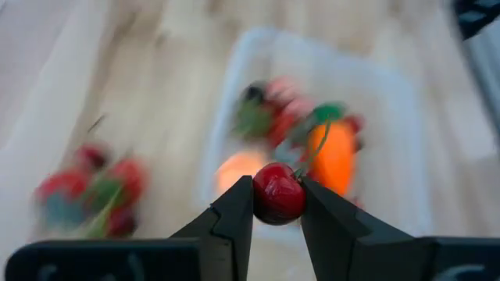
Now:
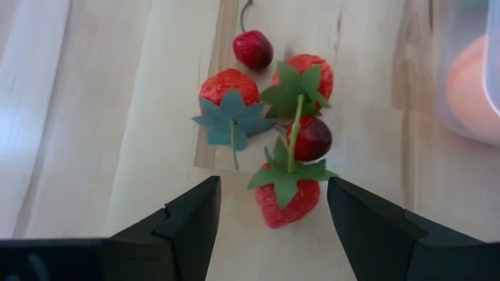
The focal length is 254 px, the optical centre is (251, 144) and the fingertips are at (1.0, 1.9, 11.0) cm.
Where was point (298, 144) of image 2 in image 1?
[105, 224]
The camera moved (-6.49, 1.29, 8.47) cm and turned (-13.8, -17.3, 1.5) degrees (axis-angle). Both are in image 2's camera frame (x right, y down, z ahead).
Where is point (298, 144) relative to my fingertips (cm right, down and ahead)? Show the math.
Same point in image 1: (105, 224)
Lens distortion: small
With the camera's turn undone = (105, 224) rotated by (13.8, 17.3, -1.5) degrees = (199, 157)
Disparity in x = 199 - 298 = -99 px
Pixels from centre = 199 - 251 = -52 px
Depth = (focal length * move right - pixels from centre * move ahead) / disparity = (254 * (-6.49) - (-52) * 8.47) / (-99) = (-1648.46 - (-440.44)) / (-99) = -1208.02 / (-99) = 12.2 cm
Right of the camera = (x - centre x) * depth / focal length = (298 - 251) * 12.2 / 254 = 2.3 cm
Down from the camera = (y - centre y) * depth / focal length = (144 - 144) * 12.2 / 254 = 0.0 cm
Offset = (right, down, depth) - fingertips = (2.3, 0.0, 12.2) - (1.0, 1.9, 11.0) = (1.3, -1.9, 1.2) cm
Between the fingers? no
